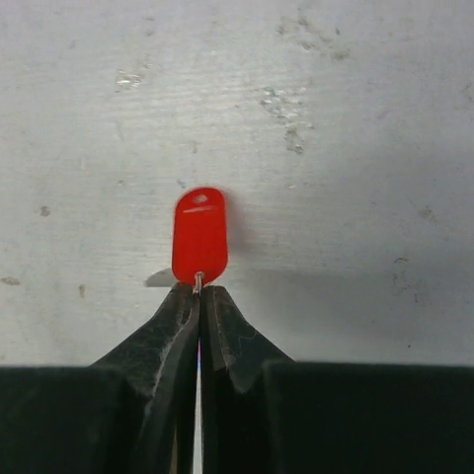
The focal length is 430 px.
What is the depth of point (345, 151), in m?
0.170
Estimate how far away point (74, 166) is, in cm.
20.1
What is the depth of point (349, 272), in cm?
17.9
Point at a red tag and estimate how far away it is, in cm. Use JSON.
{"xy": [199, 231], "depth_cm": 17.7}
